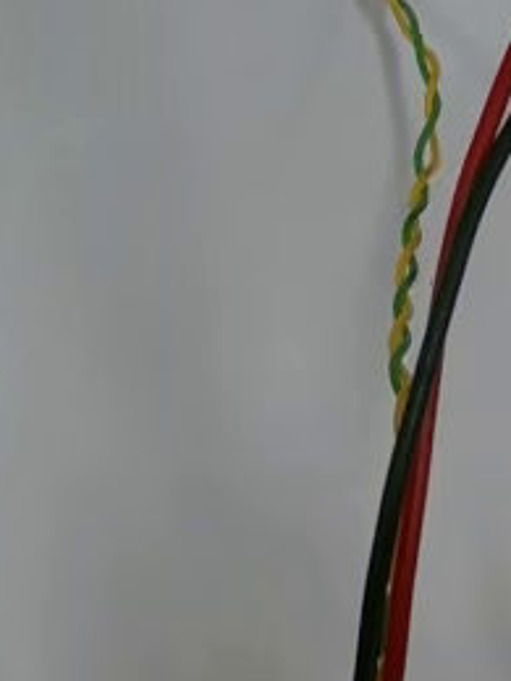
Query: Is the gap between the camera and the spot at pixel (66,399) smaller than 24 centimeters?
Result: Yes
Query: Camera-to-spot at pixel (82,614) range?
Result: 17 centimeters
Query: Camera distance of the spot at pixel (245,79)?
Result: 15 centimeters
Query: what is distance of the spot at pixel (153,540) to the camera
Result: 17 centimeters
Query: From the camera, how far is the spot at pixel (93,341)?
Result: 16 centimeters
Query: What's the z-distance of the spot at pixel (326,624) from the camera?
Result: 17 centimeters
